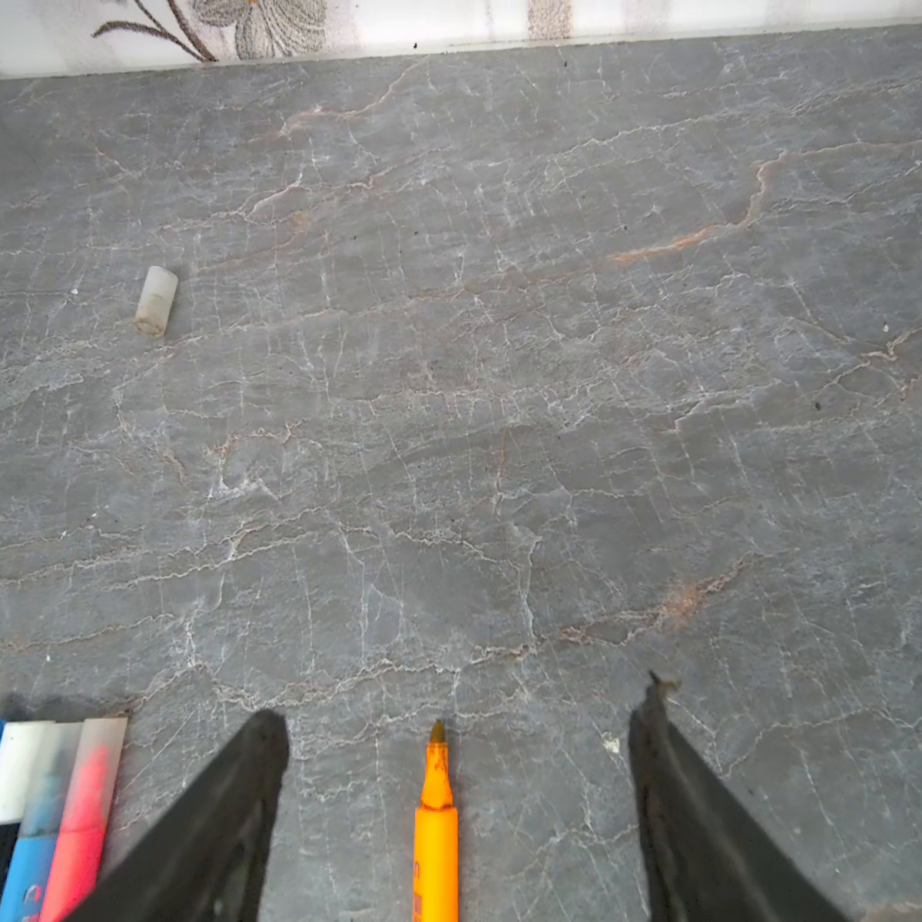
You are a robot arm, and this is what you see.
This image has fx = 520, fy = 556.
Prompt: Move the jaws to point at the orange marker @ (433, 885): how far each way, in centimeters?
Response: left by 0.4, down by 10.8

Prompt: How much further along its pointing direction must the tool tip go to reach the level of the white cap @ (24, 734), in centimeters? Just the number.
Response: 7.3

Prompt: Where does the white cap @ (24, 734) sit laterally compared with the fingertips, in centimeters?
Response: left by 16.7

Prompt: How deep is the orange marker @ (433, 885) relative to the fingertips, in the gripper's pointing direction, in centimeters? Just the number.
Response: 3.0

